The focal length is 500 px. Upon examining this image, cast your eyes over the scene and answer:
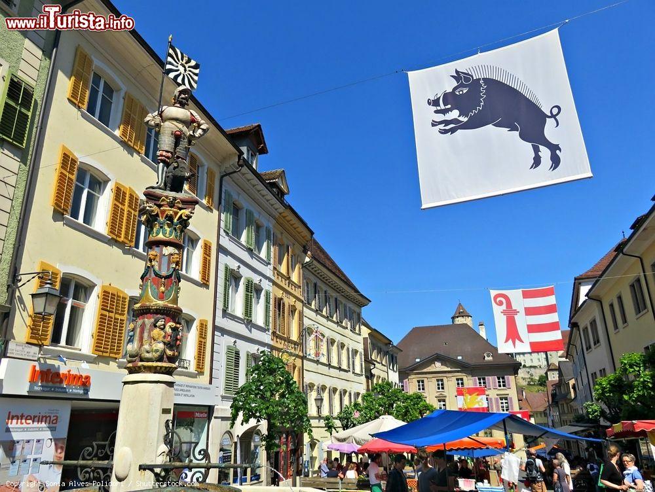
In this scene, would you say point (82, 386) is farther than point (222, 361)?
No

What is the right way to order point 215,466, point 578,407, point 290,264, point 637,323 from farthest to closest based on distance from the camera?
point 578,407 > point 290,264 > point 637,323 > point 215,466

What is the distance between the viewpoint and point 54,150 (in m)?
11.6

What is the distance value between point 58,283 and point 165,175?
6043 millimetres

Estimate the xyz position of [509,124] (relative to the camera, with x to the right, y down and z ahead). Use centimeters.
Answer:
(310, -206, 853)

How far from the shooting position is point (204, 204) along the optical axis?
18.0 metres

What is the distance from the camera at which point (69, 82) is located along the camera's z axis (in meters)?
12.3

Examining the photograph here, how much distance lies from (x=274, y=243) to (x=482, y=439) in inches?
496

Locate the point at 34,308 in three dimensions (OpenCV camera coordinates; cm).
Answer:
(-590, 126, 1011)

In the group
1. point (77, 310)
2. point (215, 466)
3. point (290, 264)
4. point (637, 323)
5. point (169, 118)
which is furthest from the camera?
point (290, 264)

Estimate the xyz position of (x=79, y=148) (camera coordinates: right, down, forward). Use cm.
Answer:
(-612, -242, 1241)

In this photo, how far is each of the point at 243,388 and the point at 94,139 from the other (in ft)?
28.0

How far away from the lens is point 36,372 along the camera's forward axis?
10.1 m

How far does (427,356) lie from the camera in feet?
241

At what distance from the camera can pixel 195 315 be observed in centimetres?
1675

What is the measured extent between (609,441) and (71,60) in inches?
595

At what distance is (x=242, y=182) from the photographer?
68.9 feet

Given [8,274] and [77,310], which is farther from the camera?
[77,310]

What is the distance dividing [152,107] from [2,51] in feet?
18.2

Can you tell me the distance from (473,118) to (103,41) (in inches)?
412

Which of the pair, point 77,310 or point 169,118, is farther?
point 77,310

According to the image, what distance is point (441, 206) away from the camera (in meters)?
8.48

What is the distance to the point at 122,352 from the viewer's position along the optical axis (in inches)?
500
